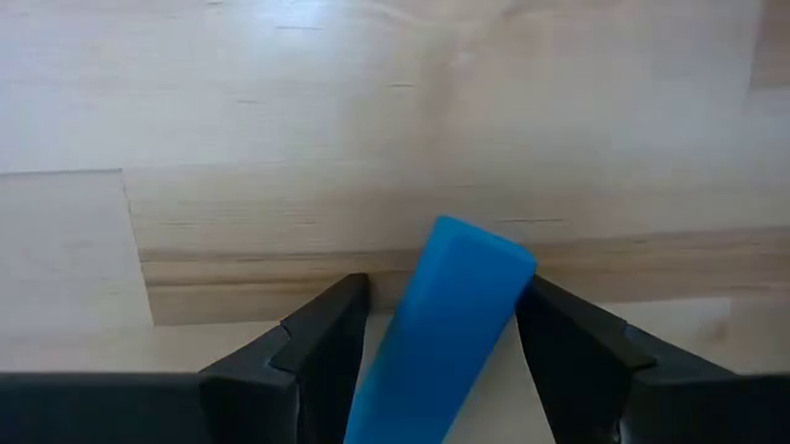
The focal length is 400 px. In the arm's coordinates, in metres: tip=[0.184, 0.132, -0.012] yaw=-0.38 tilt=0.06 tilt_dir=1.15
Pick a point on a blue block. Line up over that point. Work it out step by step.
Blue block: at (438, 333)
Spot straight below the gripper: (440, 292)
Error right in the image ≈ -0.002 m
Error up in the image ≈ -0.002 m
Image right, in the arm's axes = (cos(yaw), sin(yaw)) = (cos(-0.38), sin(-0.38)) = (0.929, -0.371)
Image up, in the arm's axes = (-sin(yaw), cos(yaw)) = (0.371, 0.929)
Move = error right × image right + error up × image up = -0.002 × (0.929, -0.371) + (-0.002) × (0.371, 0.929) = (-0.003, -0.001) m
Goal = tip + move = (0.184, 0.132) + (-0.003, -0.001) = (0.181, 0.131) m
Distance to move = √((-0.003)² + (-0.001)²) = 0.003 m
Lined up before the move (within 0.02 m)? 0.003 < 0.02, so yes
